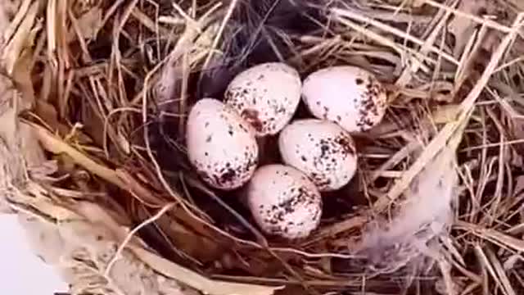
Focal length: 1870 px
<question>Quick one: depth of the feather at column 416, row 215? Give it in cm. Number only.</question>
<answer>37.8</answer>
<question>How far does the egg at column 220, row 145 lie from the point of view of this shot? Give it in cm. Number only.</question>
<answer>36.5</answer>
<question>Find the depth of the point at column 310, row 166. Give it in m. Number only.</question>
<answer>0.372</answer>
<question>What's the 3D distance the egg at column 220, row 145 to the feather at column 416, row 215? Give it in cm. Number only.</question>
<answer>4.4</answer>
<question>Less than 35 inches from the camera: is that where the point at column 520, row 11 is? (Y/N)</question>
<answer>Y</answer>
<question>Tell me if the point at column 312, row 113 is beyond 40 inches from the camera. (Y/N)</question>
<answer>N</answer>
